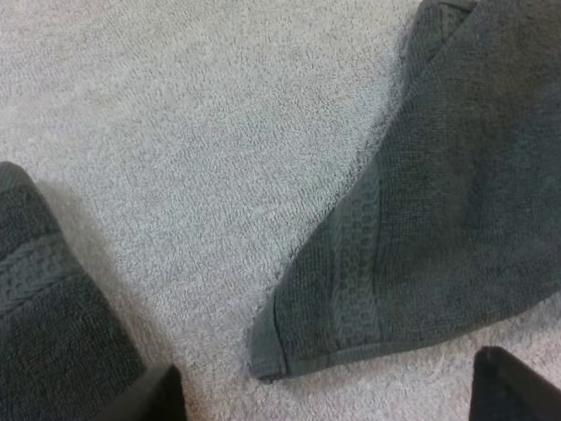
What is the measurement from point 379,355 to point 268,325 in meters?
0.056

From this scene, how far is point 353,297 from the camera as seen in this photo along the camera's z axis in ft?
0.904

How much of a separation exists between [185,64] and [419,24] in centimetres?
13.7

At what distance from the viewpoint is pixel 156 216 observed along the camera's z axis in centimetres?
29.3

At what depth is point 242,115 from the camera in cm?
31.3

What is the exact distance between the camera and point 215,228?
0.964ft

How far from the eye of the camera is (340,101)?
0.320 m

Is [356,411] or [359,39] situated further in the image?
[359,39]

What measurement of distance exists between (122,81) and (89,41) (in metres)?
0.030

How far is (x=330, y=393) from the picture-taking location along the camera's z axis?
0.898 ft

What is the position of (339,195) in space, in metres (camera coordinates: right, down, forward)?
(0.032, -0.008, 0.304)

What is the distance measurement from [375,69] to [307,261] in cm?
12.3

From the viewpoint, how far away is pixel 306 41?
0.329 metres

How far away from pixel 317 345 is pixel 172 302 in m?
0.075

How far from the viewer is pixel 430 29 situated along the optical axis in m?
0.326

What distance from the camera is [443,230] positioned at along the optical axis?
0.953ft

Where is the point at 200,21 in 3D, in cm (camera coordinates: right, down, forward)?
(-4.6, -10.8, 32.7)

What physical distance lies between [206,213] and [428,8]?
177 mm

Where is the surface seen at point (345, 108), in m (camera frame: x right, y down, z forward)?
(0.037, -0.058, 0.319)
